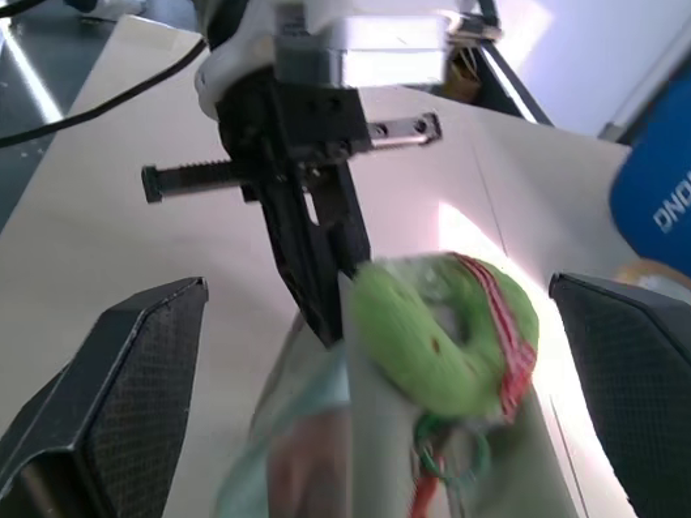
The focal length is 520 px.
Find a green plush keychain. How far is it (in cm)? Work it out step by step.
Location: (474, 373)
Edges: (358, 332), (537, 339)
Size in the image = sqrt((537 - 358)**2 + (339 - 332)**2) = 179 px
Physical size ~ 4.0 cm
Distance = focal length * physical size / size in the image = 520 * 4.0 / 179 = 11.6 cm
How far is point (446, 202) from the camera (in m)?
0.489
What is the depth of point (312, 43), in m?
0.120
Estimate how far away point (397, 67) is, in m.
0.124
